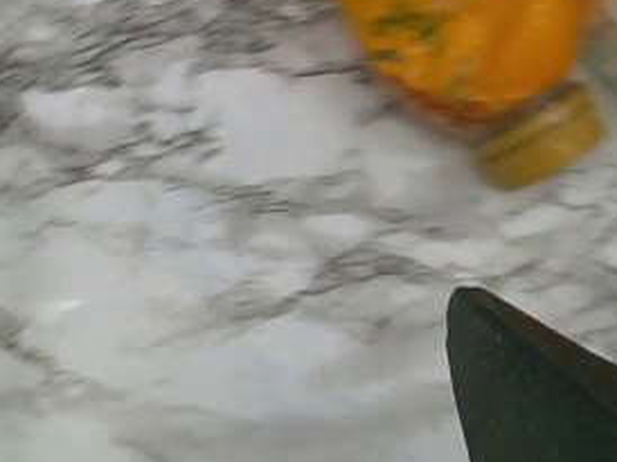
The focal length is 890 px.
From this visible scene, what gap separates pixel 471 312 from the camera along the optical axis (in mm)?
138

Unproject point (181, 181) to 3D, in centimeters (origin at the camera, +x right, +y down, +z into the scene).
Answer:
(-4.3, -1.7, 29.5)

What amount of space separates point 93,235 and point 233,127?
0.196 ft

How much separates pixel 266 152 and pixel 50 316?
0.09 metres

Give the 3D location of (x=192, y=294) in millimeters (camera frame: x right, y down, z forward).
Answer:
(-38, 21, 290)

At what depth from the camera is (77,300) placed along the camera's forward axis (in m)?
0.28

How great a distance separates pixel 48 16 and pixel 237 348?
131mm

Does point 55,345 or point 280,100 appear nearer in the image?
point 55,345

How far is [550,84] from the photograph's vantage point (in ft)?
0.89

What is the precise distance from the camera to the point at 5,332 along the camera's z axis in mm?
281

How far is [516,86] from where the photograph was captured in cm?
26.8

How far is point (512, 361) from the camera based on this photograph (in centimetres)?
11.9

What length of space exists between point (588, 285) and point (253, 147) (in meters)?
0.12

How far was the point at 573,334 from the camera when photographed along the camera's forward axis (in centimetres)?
30.2

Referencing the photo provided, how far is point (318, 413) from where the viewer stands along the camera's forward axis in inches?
11.37

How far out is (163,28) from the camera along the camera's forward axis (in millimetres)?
302

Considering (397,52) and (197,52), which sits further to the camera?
(197,52)

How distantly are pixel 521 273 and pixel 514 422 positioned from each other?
19.0 cm

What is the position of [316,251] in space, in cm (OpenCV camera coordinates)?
(0.2, 0.7, 29.7)

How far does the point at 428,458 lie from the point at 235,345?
0.235 ft
